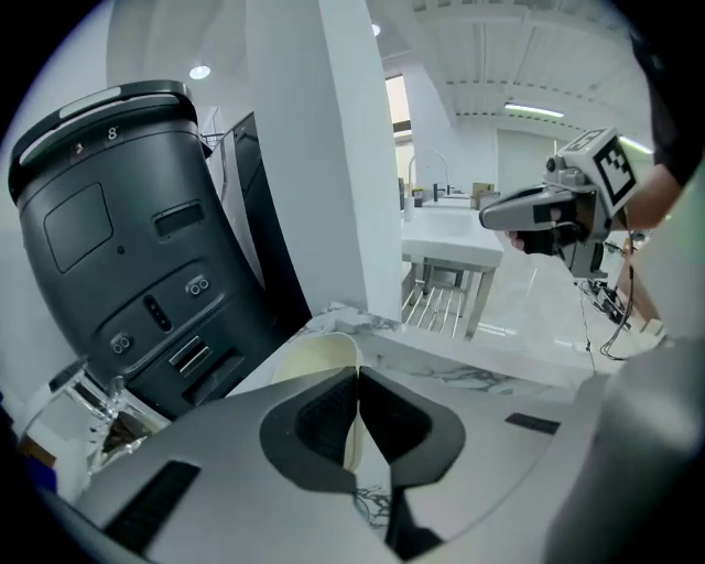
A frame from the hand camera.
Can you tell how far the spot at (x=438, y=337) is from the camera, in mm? 168
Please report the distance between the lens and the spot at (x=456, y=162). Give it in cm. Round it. 341
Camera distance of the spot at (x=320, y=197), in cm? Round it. 27
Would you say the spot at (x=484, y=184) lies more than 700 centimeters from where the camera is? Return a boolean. false
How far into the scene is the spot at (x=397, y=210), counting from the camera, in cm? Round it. 39
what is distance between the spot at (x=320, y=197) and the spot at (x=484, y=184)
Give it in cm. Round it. 491
